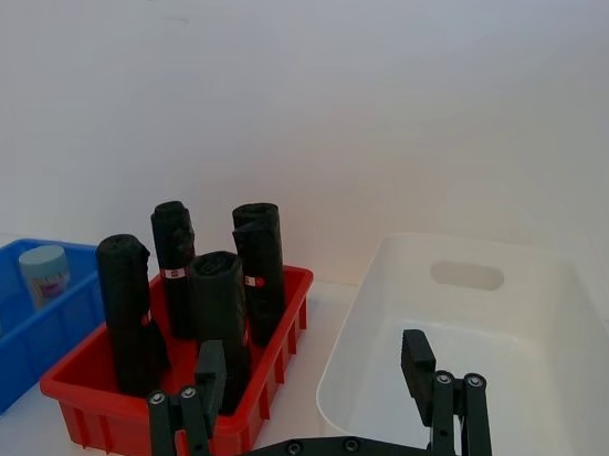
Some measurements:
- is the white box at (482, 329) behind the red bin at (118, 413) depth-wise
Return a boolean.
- True
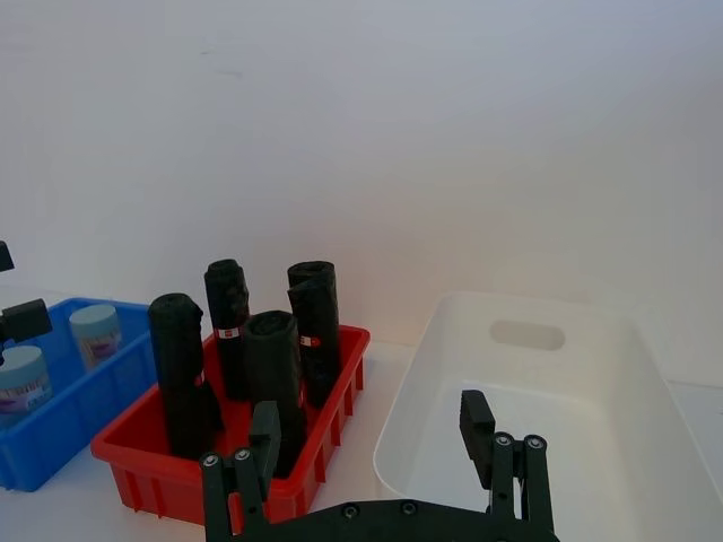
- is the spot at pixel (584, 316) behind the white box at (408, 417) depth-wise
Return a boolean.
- True
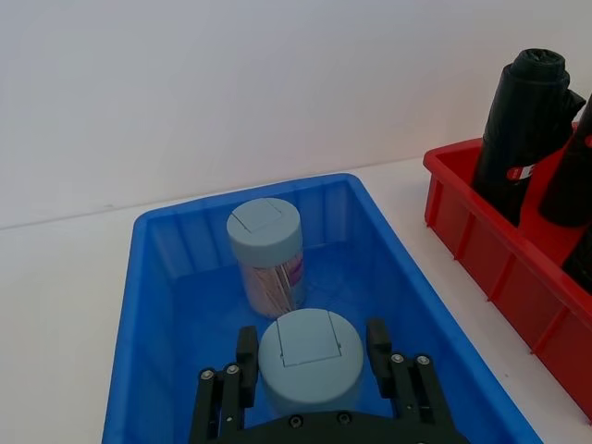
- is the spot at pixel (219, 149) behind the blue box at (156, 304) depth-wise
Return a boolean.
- True
